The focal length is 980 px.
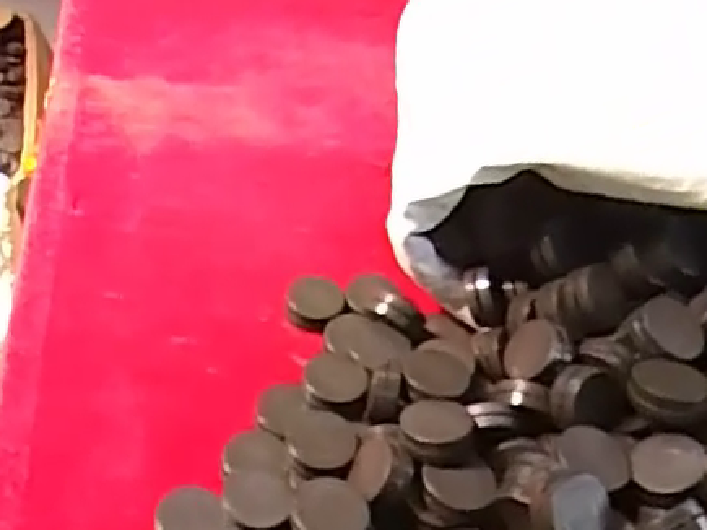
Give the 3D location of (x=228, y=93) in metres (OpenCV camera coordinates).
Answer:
(-0.093, -0.128, 0.717)

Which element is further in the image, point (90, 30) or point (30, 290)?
point (90, 30)

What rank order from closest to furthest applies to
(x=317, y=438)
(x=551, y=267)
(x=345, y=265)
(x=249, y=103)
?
(x=317, y=438) → (x=551, y=267) → (x=345, y=265) → (x=249, y=103)

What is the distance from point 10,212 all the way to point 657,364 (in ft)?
2.75

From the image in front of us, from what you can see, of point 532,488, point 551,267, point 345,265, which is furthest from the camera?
point 345,265

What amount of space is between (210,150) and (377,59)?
175mm

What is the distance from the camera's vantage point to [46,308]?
53.4 centimetres

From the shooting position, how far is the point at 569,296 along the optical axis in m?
0.52

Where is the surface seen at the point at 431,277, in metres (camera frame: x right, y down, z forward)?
(0.041, 0.006, 0.541)

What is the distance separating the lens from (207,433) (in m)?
0.50

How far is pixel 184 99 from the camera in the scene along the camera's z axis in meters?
0.69

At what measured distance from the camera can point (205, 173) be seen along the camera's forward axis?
649 millimetres

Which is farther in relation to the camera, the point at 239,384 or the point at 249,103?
the point at 249,103

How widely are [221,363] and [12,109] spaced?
1052 millimetres

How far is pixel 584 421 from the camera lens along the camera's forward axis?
1.613 ft

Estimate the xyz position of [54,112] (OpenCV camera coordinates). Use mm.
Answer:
(-206, -105, 651)

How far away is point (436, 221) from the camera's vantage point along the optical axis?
0.53 m

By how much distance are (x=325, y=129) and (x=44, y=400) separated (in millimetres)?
300

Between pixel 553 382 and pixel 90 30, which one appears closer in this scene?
pixel 553 382

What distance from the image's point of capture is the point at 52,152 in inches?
24.62

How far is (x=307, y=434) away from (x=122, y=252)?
174 millimetres

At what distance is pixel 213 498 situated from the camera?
1.511ft

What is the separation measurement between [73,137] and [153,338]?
186 mm
